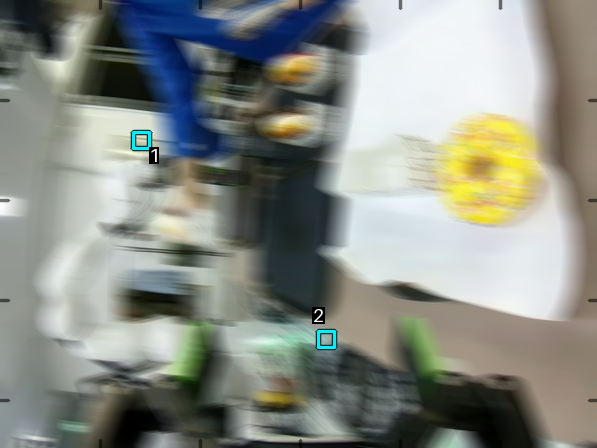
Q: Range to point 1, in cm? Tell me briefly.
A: It's 367.1 cm away.
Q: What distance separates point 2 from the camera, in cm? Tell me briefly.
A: About 79.2 cm from the camera.
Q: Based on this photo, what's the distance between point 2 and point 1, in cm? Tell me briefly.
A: ~373.9 cm
